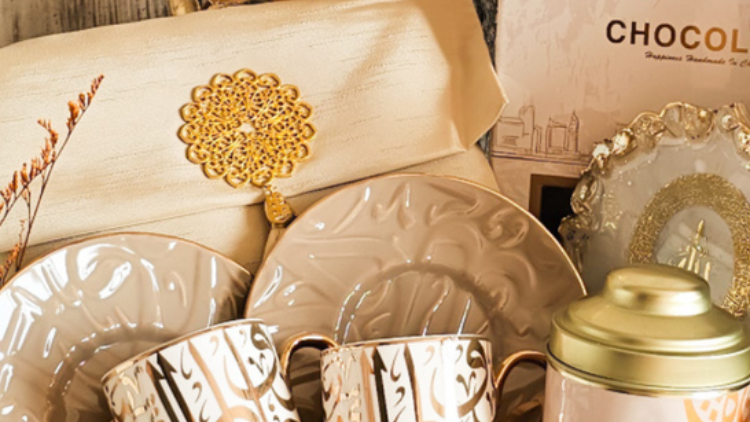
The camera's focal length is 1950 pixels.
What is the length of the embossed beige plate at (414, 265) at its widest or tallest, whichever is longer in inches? 4.8 inches
